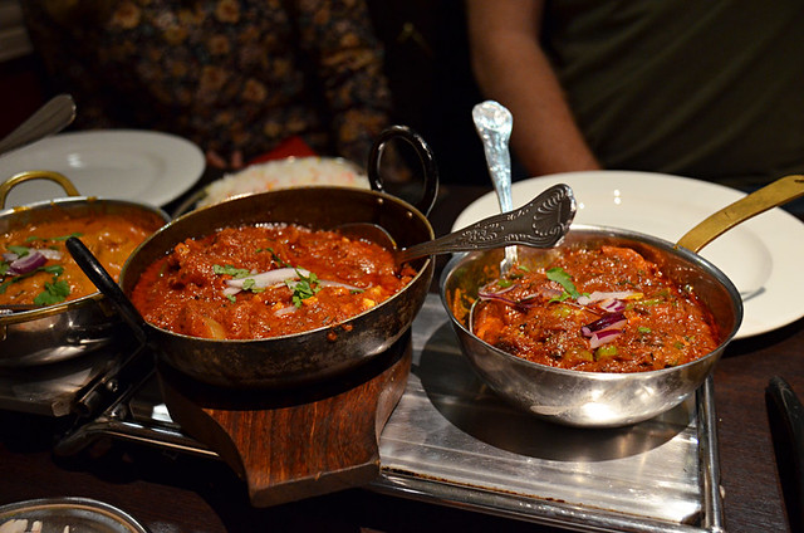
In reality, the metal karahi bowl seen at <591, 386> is 0.14 m wide.
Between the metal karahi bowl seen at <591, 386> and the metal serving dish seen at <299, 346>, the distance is 0.15 m.
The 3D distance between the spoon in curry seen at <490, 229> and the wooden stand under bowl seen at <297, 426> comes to 0.15 m.
